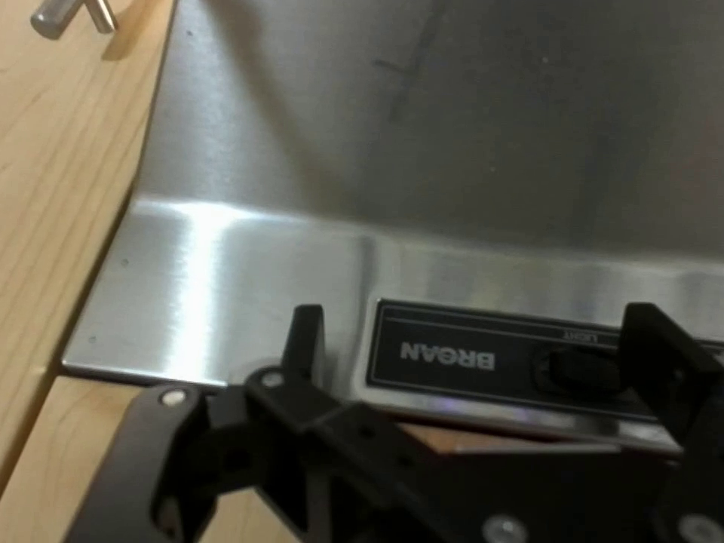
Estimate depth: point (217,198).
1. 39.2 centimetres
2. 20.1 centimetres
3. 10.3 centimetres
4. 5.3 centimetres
2
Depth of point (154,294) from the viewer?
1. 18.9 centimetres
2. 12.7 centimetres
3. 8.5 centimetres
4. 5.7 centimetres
1
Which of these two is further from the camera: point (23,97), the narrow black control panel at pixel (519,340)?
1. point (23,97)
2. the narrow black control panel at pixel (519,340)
1
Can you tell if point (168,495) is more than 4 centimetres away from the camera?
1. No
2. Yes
2
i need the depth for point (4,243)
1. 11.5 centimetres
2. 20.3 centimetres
2
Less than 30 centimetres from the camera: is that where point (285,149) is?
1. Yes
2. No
1
